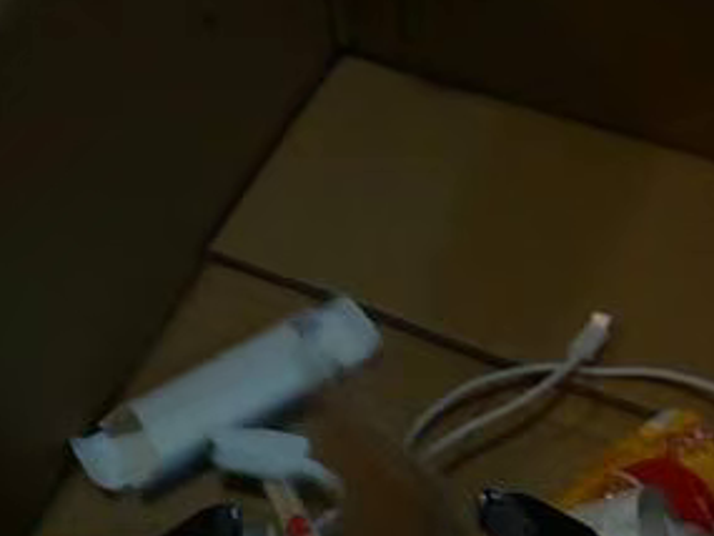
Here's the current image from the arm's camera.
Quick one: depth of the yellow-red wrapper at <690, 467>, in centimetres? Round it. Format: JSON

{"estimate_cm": 32}

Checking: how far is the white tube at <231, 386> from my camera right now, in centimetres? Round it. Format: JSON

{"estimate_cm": 37}

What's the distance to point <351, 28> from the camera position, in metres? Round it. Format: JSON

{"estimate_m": 0.49}

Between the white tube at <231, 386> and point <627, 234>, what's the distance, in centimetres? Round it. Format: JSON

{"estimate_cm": 17}

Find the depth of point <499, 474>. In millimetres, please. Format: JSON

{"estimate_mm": 364}

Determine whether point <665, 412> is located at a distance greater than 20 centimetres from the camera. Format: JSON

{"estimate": true}

